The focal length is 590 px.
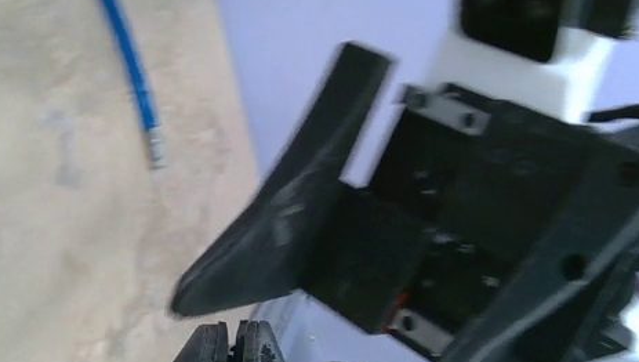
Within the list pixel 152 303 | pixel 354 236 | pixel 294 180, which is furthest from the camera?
pixel 152 303

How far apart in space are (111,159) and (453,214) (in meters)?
0.309

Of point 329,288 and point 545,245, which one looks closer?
point 545,245

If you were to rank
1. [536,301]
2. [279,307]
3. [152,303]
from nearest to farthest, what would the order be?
[536,301] < [152,303] < [279,307]

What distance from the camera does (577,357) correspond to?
0.218 metres

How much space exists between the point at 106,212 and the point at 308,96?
374 millimetres

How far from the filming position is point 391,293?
226 mm

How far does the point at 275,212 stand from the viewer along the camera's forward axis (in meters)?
0.204

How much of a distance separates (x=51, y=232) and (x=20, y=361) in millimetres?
84

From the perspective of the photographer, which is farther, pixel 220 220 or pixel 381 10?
pixel 381 10

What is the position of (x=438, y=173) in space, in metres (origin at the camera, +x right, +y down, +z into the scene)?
(0.045, -0.002, 0.232)

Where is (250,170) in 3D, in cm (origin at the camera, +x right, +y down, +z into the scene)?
(-8.6, -1.2, 72.8)

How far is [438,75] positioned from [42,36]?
0.915 ft

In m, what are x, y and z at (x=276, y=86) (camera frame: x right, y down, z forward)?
(-0.056, -0.117, 0.757)

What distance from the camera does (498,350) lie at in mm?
181

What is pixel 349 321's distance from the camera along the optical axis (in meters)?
0.232

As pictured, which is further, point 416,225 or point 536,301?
point 416,225

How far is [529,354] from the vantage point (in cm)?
19.3

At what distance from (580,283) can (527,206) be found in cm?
4.0

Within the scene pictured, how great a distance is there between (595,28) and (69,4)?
1.160 feet

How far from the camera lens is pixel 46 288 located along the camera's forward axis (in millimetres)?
354

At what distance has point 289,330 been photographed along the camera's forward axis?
76.5 cm

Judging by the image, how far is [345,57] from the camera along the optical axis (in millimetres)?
232
